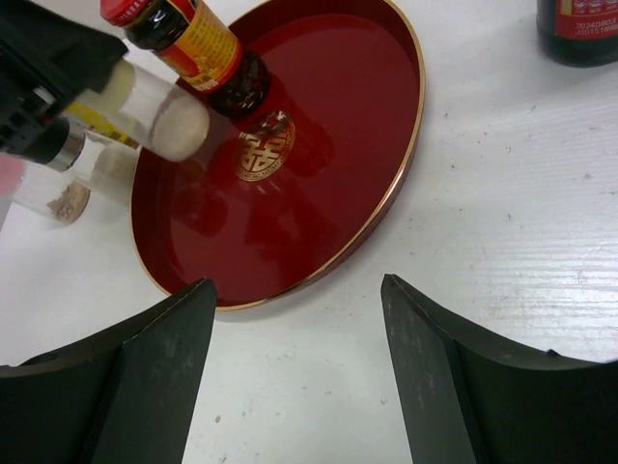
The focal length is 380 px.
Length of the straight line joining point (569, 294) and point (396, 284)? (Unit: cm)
12.2

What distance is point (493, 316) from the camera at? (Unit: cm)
20.6

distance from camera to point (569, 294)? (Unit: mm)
191

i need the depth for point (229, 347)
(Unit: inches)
11.5

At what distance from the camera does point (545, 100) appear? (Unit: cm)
22.8

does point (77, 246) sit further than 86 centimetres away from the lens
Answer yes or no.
no

